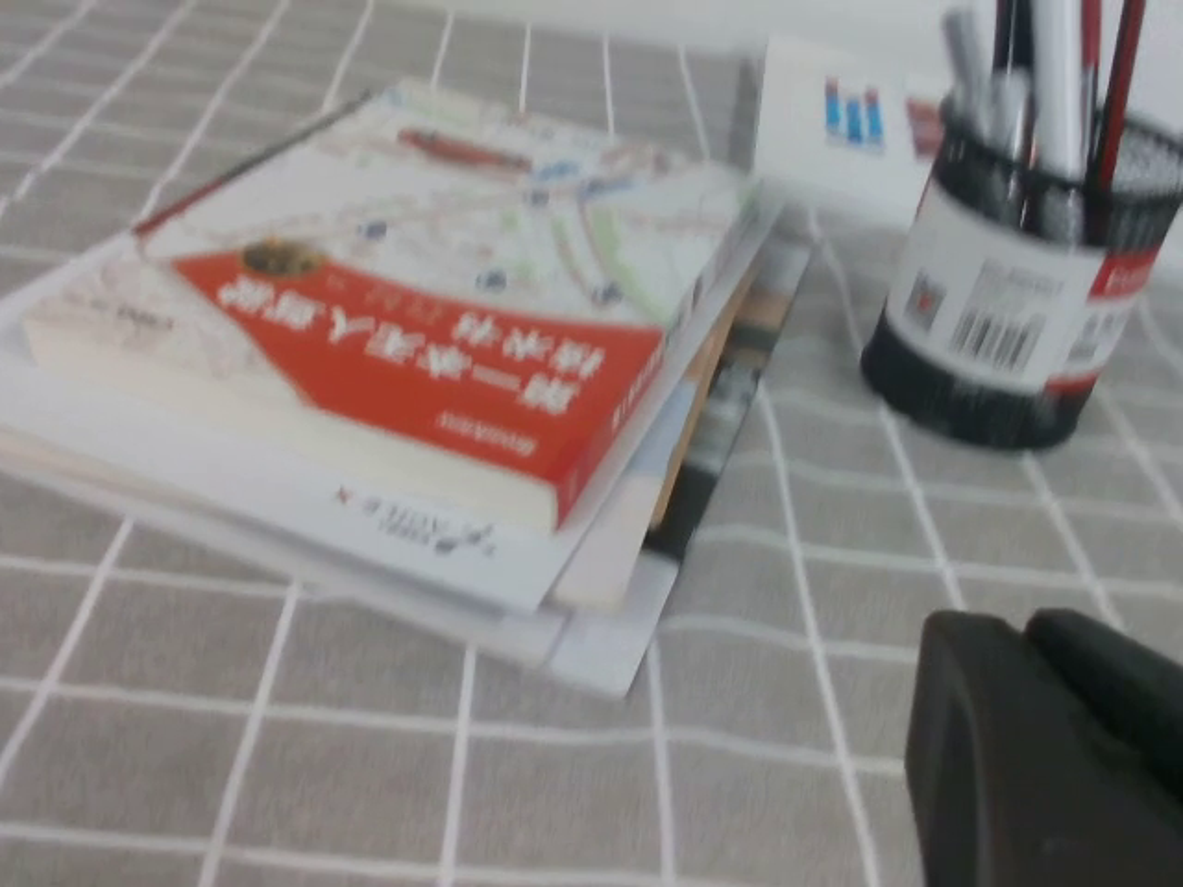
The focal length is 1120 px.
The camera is 22.3 cm above the table.
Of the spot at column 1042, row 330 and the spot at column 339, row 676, the spot at column 339, row 676 is lower.
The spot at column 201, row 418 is 1.8 cm above the table.
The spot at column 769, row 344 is 0.0 cm above the table.
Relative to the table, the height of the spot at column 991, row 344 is 3.9 cm.
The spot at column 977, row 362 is 3.1 cm above the table.
